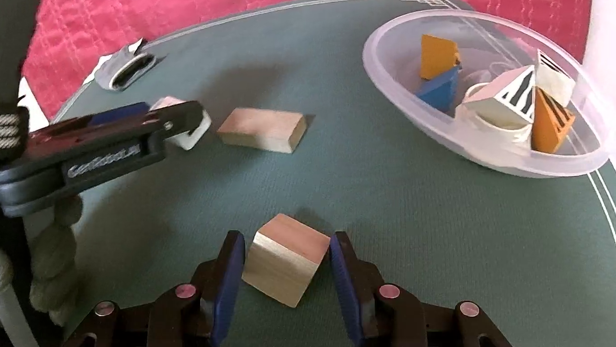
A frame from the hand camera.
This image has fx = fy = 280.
the depth move for the pale wooden cube near 285,266 to reach the translucent plastic bowl near 379,73, relative to the camera, is farther
Compared with the translucent plastic bowl near 379,73, the pale wooden cube near 285,266 sits to the left in the photo.
Toward the pale wooden cube near 285,266, the translucent plastic bowl near 379,73 must move in the image in this vertical direction: down.
